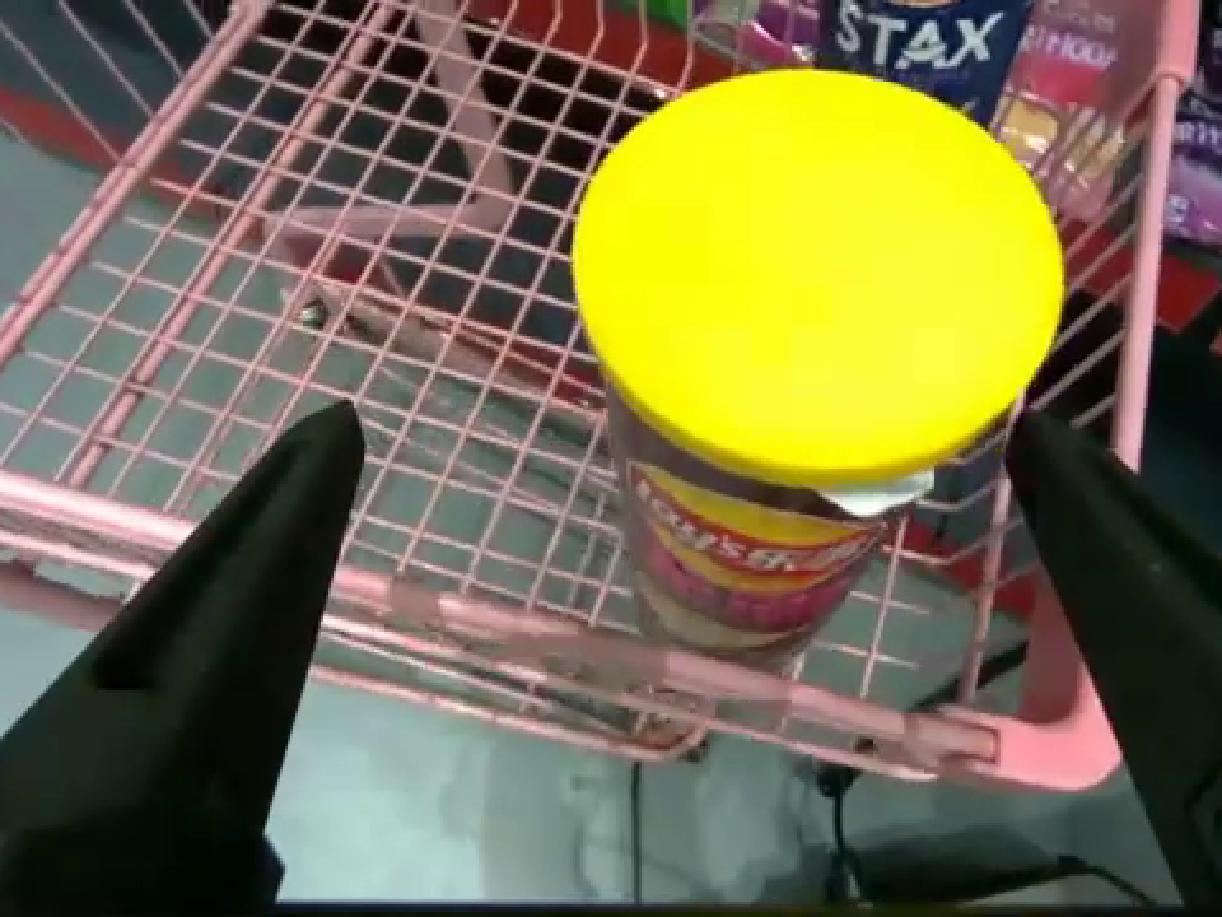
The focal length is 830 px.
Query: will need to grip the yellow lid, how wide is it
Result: Around 6.9 cm.
